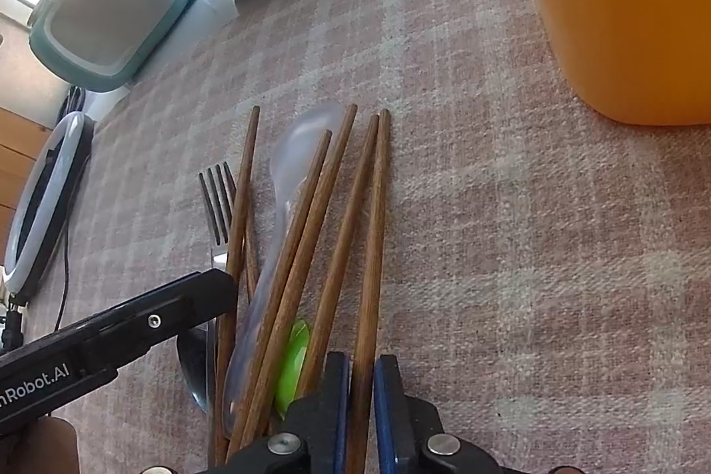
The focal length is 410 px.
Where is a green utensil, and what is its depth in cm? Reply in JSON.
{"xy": [294, 360], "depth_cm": 14.4}
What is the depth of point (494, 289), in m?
0.121
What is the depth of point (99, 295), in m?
0.267
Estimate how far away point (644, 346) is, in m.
0.092
